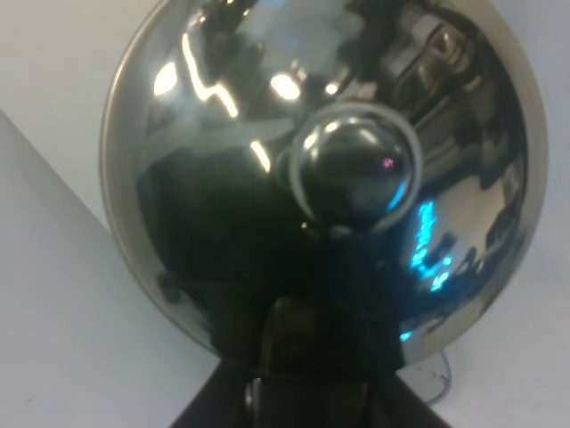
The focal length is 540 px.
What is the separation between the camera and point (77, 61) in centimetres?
28.1

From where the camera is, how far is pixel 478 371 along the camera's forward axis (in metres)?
0.30

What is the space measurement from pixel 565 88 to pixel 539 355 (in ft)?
0.47

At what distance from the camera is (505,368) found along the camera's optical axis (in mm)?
285

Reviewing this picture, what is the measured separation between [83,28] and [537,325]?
25.7 centimetres

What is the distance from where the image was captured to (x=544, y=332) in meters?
0.25

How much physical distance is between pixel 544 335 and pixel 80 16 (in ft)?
0.87

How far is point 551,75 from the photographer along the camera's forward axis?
178 millimetres

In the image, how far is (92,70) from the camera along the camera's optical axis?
28.1 centimetres

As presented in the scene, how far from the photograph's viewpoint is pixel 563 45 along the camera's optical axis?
0.559 ft

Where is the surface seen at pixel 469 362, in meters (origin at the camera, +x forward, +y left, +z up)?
(0.296, -0.101, -0.082)

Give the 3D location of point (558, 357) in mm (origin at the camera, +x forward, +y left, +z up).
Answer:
(259, -130, -69)

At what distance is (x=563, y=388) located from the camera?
0.27m
